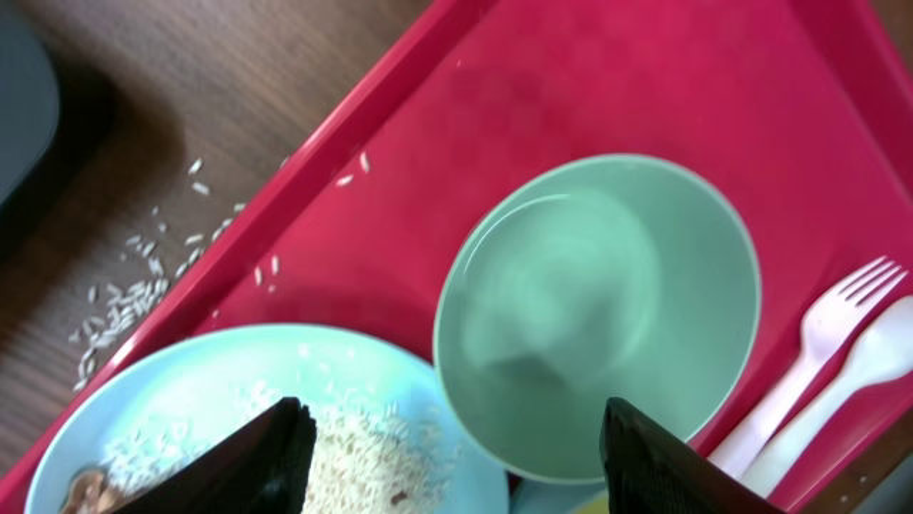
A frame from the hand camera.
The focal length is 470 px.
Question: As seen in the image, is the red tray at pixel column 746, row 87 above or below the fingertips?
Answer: Above

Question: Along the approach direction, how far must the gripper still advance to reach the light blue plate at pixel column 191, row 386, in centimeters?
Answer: 6.9 cm

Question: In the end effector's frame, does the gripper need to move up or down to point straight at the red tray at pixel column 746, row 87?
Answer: Up

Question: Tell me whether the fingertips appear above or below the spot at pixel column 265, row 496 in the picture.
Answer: Above

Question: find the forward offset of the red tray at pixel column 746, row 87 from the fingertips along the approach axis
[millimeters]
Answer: 140 mm

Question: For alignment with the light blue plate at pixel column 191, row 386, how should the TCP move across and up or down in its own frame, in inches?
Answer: Left by 4.1 in / down by 2.1 in

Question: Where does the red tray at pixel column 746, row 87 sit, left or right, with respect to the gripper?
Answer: Right

